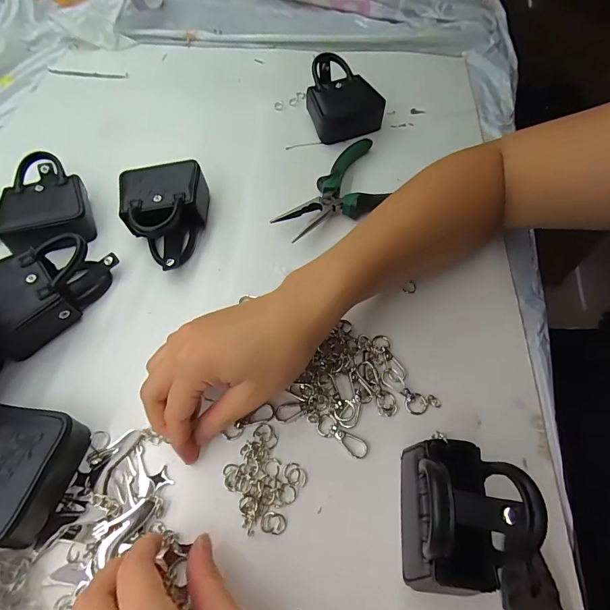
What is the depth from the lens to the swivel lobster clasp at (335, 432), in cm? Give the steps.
Edge pixels: (310, 412), (365, 456)
Actual size across the line of sight ≈ 5.1 cm
Apparent size = √((365 − 310)² + (456 − 412)²) = 70 px
Focal length ≈ 390 px
Distance = focal length × actual size / apparent size = 390 × 5.1 / 70 = 28.4 cm
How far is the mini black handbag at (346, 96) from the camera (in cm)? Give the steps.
Edge pixels: (329, 52), (329, 144)
Actual size across the line of sight ≈ 10.7 cm
Apparent size = 144 − 52 = 92 px
Distance = focal length × actual size / apparent size = 390 × 10.7 / 92 = 45.4 cm
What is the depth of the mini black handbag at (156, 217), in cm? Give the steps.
Edge pixels: (165, 163), (165, 270)
Actual size across the line of sight ≈ 10.0 cm
Apparent size = 270 − 163 = 107 px
Distance = focal length × actual size / apparent size = 390 × 10.0 / 107 = 36.4 cm
